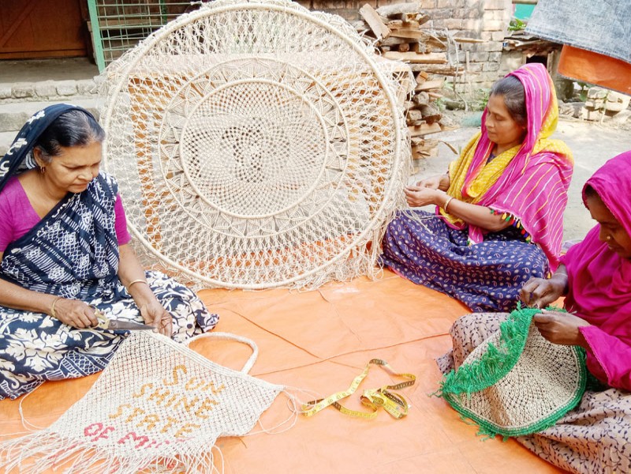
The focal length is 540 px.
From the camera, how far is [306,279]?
2.52 m

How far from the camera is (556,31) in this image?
5.79ft

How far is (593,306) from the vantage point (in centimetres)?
162

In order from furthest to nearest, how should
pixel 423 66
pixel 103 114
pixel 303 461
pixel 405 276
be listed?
1. pixel 423 66
2. pixel 405 276
3. pixel 103 114
4. pixel 303 461

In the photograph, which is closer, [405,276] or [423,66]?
[405,276]

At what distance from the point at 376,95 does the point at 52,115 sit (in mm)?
1403

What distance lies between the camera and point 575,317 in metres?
1.51

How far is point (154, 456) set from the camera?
1490 millimetres

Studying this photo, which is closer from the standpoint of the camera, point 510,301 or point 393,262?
point 510,301

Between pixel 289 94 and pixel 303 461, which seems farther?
pixel 289 94

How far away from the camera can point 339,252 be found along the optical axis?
2576 mm

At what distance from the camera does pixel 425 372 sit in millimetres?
1977

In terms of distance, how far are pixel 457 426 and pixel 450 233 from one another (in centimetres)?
109

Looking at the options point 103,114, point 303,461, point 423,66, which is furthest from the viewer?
point 423,66

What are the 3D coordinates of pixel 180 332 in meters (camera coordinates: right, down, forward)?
(-0.52, 0.36, 2.04)

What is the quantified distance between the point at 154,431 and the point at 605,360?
51.0 inches

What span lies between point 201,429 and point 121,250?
0.80 m

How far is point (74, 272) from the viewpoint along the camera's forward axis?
1919 mm

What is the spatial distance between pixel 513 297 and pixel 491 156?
0.66 metres

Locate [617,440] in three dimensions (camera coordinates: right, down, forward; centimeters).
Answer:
(75, 50, 132)

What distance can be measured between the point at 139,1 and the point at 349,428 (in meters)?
5.46

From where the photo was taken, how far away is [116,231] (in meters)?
2.03

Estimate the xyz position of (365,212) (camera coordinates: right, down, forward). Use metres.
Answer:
(0.24, -0.12, 2.57)
